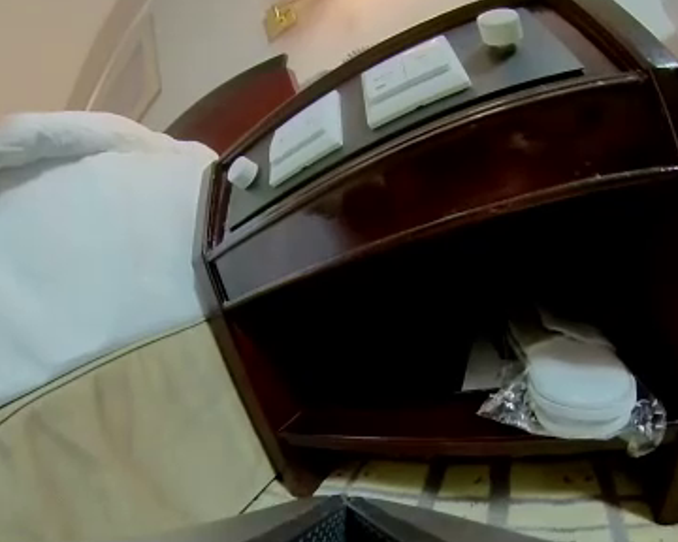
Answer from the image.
Q: the spot at pixel column 319, row 268 vs the spot at pixel column 223, row 174, which is further away
Answer in a sentence.
A: When the spot at pixel column 319, row 268 and the spot at pixel column 223, row 174 are compared by camera distance, the farther is the spot at pixel column 223, row 174.
Q: quick q: the spot at pixel column 102, row 439 farther from cam than the spot at pixel column 515, row 330? (yes/no)
A: No
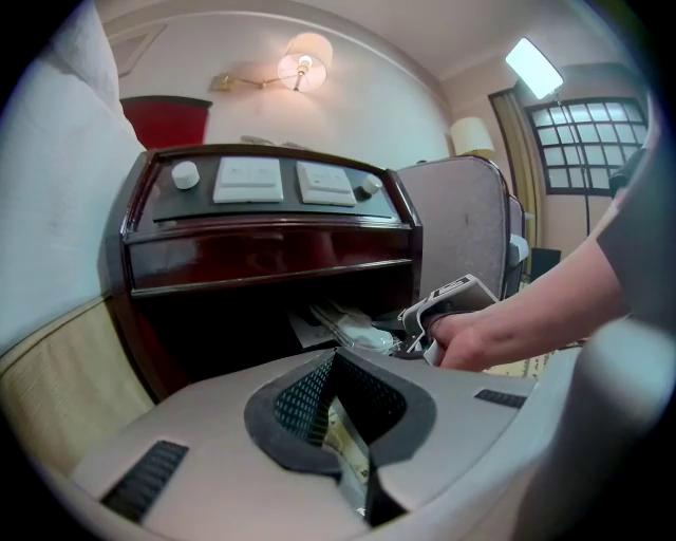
Q: the spot at pixel column 207, row 189 vs the spot at pixel column 361, row 322, which is further away
Answer in a sentence.
A: When the spot at pixel column 207, row 189 and the spot at pixel column 361, row 322 are compared by camera distance, the farther is the spot at pixel column 361, row 322.
Q: quick q: the spot at pixel column 204, row 189 farther from cam than the spot at pixel column 326, row 344? (yes/no)
A: No
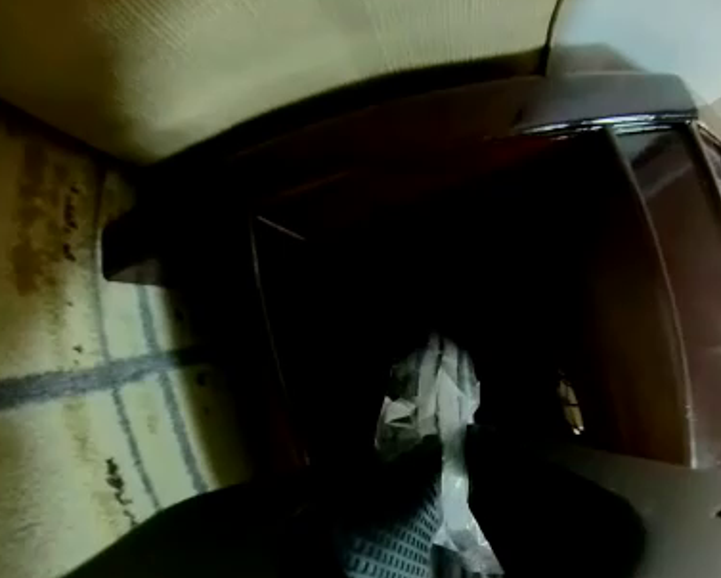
Q: the spot at pixel column 614, row 274 vs the spot at pixel column 287, row 88, which is further away
Answer in a sentence.
A: When the spot at pixel column 614, row 274 and the spot at pixel column 287, row 88 are compared by camera distance, the farther is the spot at pixel column 287, row 88.
